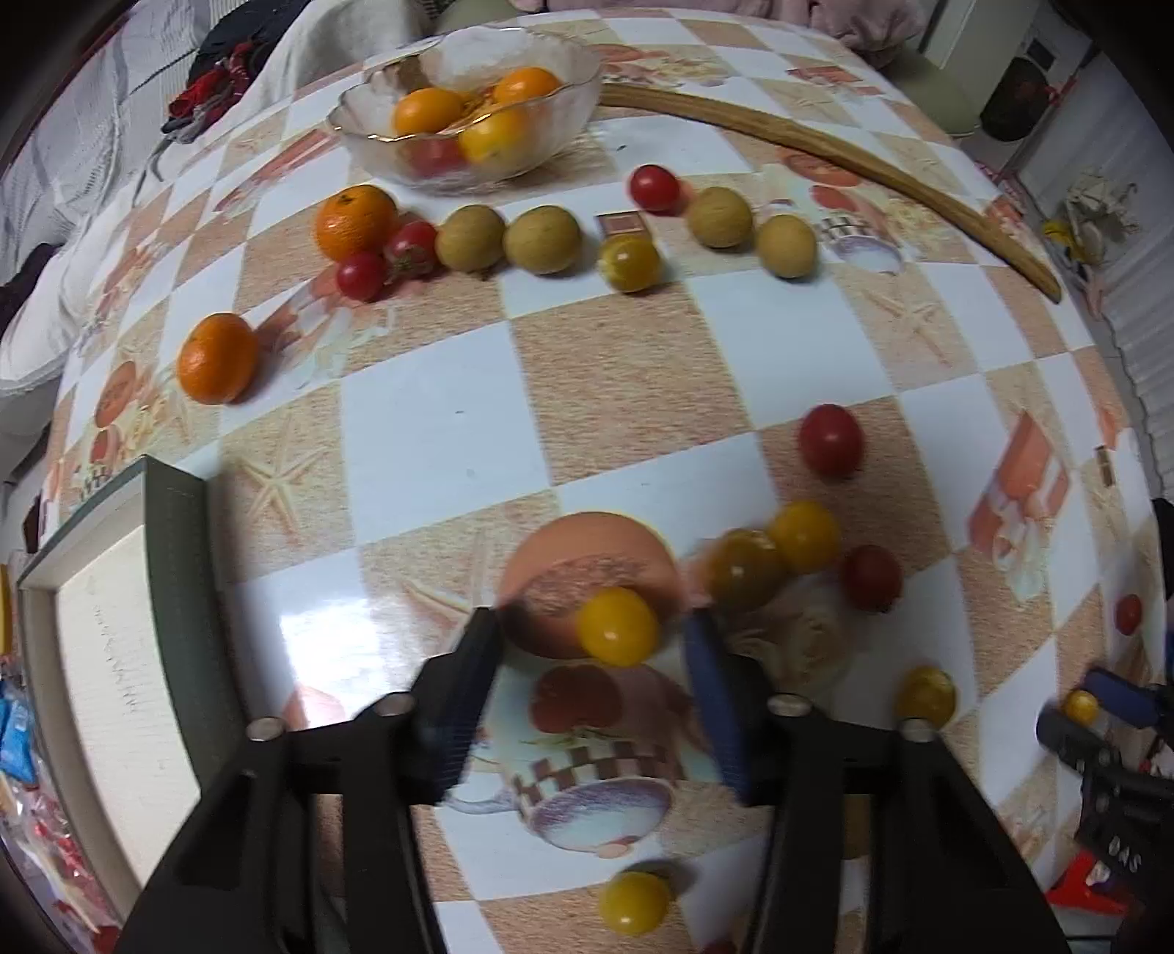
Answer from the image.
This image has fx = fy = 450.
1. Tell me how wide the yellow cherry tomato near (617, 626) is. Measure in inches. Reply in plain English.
The estimated width of the yellow cherry tomato near (617, 626) is 0.8 inches.
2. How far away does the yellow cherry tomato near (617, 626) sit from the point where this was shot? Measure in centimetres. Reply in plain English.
From the viewpoint of this photo, the yellow cherry tomato near (617, 626) is 11.0 centimetres away.
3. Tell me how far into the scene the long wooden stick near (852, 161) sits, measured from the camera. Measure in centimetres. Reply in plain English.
The long wooden stick near (852, 161) appears at a camera distance of 16.3 centimetres.
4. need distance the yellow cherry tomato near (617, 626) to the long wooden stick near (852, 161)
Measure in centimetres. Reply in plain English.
The yellow cherry tomato near (617, 626) and the long wooden stick near (852, 161) sit about 26.1 centimetres from each other.
